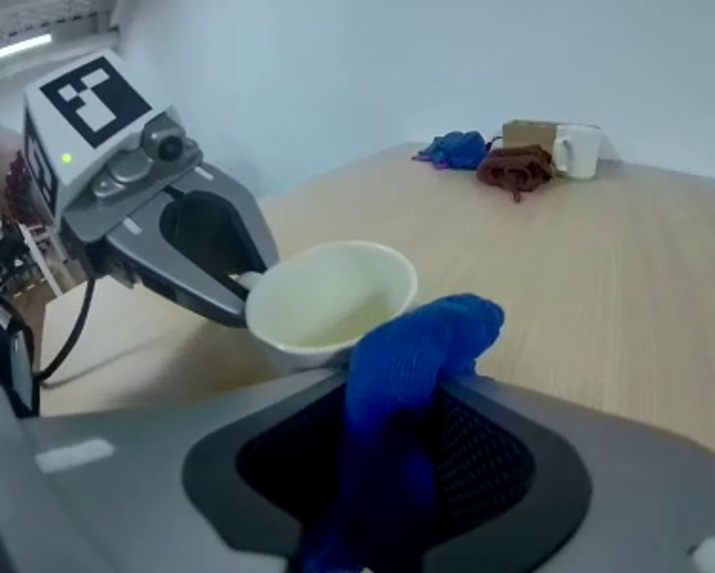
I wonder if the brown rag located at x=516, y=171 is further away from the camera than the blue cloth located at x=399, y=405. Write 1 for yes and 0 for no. 1
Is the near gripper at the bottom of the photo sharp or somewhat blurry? The near gripper looks somewhat blurry.
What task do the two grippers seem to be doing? Wiping a cup with a cloth
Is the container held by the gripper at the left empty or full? It looks empty.
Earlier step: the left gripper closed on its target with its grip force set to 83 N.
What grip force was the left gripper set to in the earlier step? The left gripper's grip force was set to 83 N.
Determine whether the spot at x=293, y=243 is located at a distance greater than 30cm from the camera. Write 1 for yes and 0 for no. 1
